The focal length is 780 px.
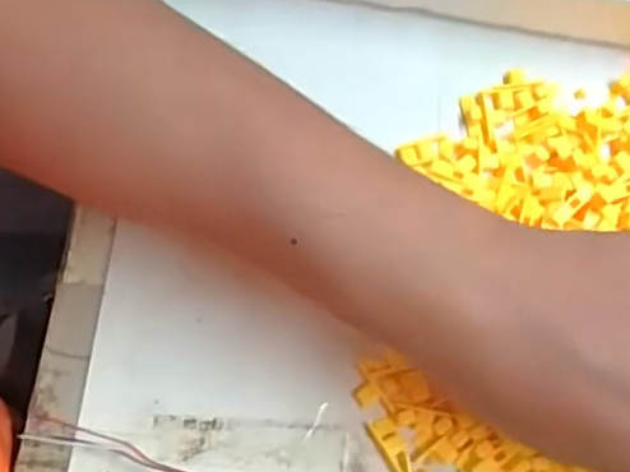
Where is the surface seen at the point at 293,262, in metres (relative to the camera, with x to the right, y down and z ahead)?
(-0.007, 0.009, 0.270)

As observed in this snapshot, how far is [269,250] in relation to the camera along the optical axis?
0.891 feet

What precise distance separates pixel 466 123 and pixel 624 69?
0.08m

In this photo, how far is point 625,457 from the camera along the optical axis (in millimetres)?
244

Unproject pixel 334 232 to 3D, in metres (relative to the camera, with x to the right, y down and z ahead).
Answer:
(0.007, -0.001, 0.258)

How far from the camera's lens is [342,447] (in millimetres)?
333

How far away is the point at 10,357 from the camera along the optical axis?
412 mm

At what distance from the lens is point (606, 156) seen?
36.2 cm

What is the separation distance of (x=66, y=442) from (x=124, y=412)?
2.6 centimetres

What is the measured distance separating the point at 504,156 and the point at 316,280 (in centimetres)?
14.2

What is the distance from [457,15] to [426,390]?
0.606 ft

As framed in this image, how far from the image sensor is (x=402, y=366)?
337 millimetres

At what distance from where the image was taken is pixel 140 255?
14.28 inches

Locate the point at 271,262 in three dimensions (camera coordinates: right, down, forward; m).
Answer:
(-0.015, 0.009, 0.277)

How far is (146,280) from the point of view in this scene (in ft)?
1.18

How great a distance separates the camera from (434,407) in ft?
1.09
